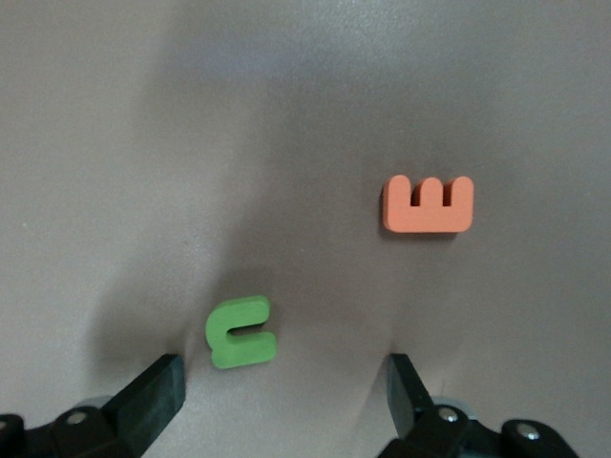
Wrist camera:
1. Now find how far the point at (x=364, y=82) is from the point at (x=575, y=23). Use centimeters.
Estimated: 8.3 cm.
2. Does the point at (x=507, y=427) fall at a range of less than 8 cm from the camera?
No.
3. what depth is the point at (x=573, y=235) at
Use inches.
It's roughly 5.8 in from the lens.
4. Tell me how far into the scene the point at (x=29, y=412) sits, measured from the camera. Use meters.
I'd say 0.142 m.
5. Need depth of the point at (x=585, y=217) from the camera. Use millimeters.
Maybe 146 mm.
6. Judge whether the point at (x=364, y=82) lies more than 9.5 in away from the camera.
No.
